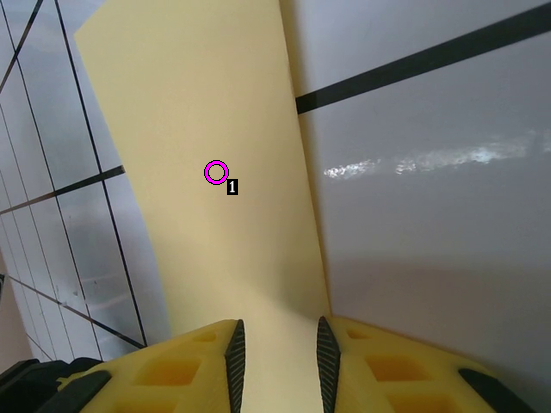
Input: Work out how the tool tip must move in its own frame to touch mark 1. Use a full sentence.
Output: Your fingertips get to mark 1 if you move the hand 2.1 centimeters to the left, 3.4 centimeters up and 3.6 centimeters forward.
